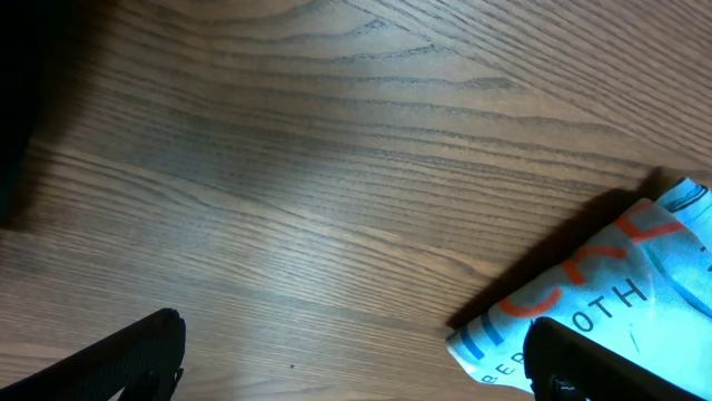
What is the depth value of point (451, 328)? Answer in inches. about 11.9 in
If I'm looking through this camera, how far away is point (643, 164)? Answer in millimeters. about 247 mm
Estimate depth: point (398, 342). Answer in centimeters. about 30.2 cm
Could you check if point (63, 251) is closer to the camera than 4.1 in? no
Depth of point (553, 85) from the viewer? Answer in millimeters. about 214 mm
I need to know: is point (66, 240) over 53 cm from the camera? no
